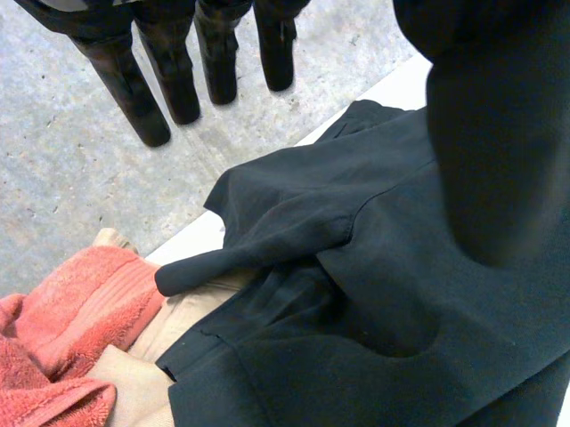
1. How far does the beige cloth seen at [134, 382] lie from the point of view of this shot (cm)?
22.6cm
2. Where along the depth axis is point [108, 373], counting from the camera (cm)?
23.8cm
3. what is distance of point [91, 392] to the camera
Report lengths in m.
0.218m
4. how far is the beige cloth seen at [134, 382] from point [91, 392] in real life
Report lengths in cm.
2.6cm
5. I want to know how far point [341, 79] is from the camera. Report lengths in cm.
75.3cm
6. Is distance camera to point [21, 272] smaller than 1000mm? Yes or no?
yes
